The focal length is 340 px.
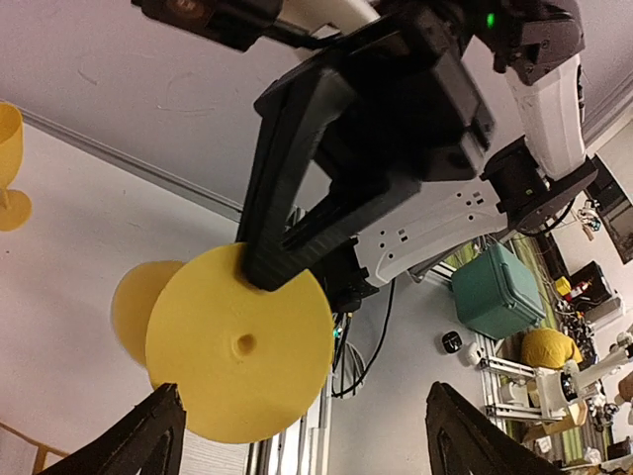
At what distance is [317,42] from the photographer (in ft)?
0.414

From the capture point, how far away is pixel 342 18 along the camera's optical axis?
0.115 metres

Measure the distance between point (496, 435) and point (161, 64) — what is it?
1.757 ft

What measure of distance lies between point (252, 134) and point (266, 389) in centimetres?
45.8

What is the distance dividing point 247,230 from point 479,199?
1.007 ft

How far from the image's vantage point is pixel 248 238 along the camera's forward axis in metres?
0.114

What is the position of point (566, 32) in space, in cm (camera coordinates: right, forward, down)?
(15.2, 13.2, -11.7)

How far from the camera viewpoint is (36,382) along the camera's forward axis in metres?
0.278

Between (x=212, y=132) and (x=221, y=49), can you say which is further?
(x=212, y=132)

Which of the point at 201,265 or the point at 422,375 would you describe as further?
the point at 422,375

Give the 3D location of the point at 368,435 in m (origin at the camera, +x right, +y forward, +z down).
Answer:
(0.095, 0.453, 0.317)

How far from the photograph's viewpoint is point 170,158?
554mm

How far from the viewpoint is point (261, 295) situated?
4.56 inches

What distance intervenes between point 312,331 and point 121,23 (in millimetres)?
499

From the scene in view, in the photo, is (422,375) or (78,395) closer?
(78,395)

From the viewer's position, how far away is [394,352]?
1.883 feet

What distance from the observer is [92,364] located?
1.089 ft

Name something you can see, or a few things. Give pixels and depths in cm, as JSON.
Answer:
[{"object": "teal case", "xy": [499, 292], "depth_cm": 63.8}]
